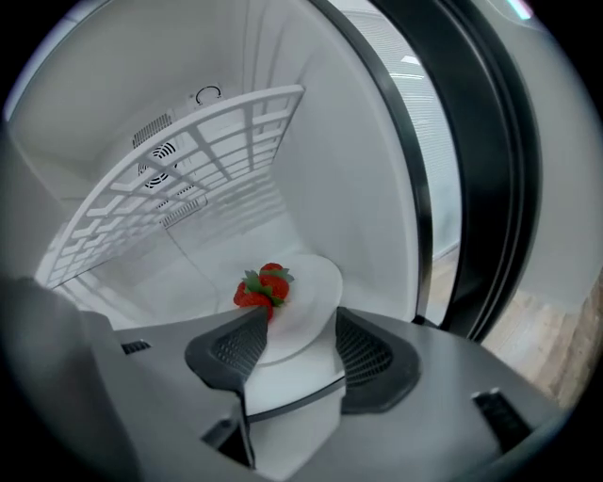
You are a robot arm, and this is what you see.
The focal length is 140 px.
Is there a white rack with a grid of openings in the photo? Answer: Yes, there is a white grid-like rack in the photo.
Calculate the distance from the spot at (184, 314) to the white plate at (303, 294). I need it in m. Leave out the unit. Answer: 0.264
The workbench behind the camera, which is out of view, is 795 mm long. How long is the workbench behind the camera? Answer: The workbench is 795 mm long.
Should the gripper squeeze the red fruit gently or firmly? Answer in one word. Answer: Gently
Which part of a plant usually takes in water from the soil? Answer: The roots
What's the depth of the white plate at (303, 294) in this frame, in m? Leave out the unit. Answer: 0.140
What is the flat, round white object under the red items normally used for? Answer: It is normally used for holding or serving food.
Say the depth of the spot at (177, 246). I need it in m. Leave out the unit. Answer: 0.200
